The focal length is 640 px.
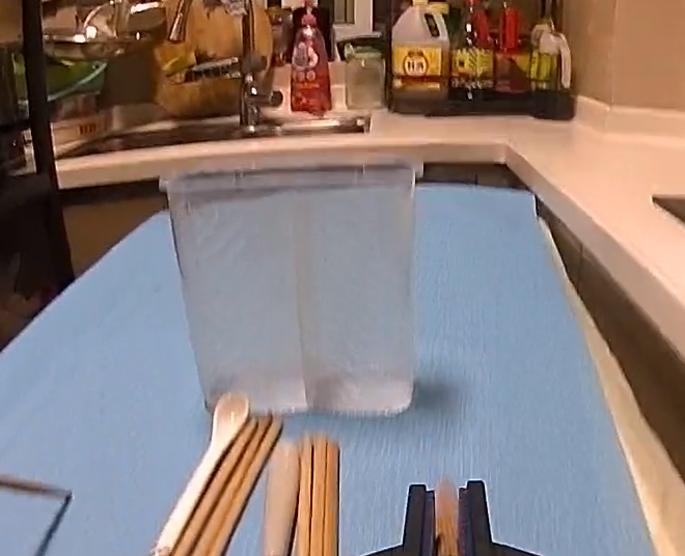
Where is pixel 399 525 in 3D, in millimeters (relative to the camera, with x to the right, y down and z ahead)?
(26, 123, 302)

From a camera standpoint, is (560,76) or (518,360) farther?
(560,76)

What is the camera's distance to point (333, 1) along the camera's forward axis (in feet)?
5.250

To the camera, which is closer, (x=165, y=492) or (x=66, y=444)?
(x=165, y=492)

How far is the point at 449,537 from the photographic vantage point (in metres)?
0.118

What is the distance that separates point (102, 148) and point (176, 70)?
265 mm

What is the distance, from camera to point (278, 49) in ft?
4.984

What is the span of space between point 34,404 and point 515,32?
1.318m

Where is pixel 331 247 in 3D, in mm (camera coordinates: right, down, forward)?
(-7, -18, 373)

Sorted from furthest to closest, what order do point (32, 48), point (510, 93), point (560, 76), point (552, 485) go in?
point (510, 93)
point (560, 76)
point (32, 48)
point (552, 485)

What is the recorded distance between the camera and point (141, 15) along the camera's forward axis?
1.459 m

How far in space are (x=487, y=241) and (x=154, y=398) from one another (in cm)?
40.9

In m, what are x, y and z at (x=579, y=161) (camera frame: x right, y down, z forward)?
(0.344, -0.179, 0.887)

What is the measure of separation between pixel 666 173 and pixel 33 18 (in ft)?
3.461

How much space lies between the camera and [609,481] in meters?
0.314

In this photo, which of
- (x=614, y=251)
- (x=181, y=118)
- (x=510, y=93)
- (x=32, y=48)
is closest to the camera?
(x=614, y=251)

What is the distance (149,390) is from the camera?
445 mm

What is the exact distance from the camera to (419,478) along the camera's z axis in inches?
13.19

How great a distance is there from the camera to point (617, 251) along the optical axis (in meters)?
0.532

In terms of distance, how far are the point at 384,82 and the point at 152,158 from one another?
0.675 m

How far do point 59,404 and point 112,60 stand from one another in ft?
4.338

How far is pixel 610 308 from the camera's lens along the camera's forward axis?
1.982 ft
